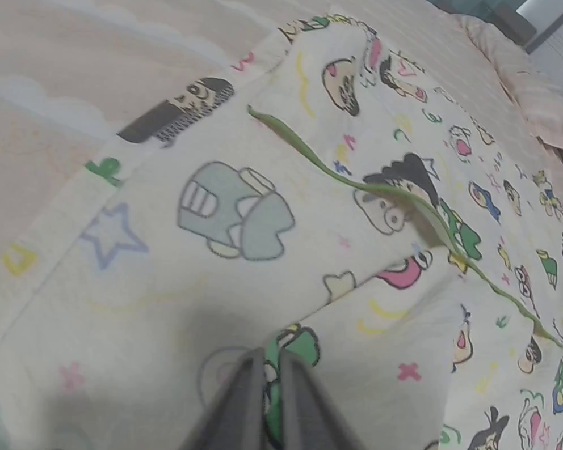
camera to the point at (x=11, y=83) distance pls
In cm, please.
about 8.8 centimetres
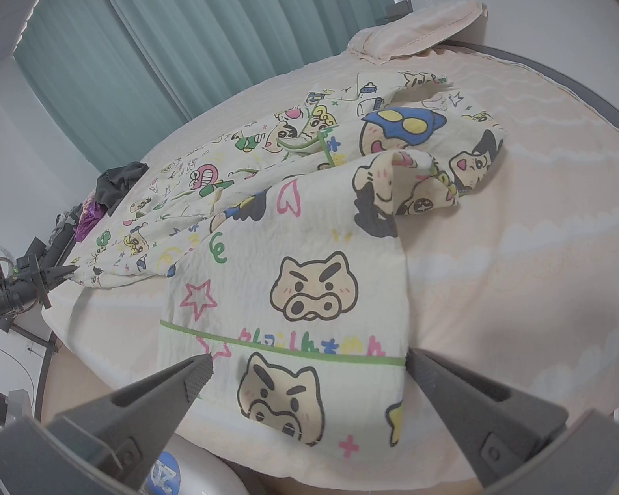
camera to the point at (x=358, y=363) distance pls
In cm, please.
about 7.7 centimetres
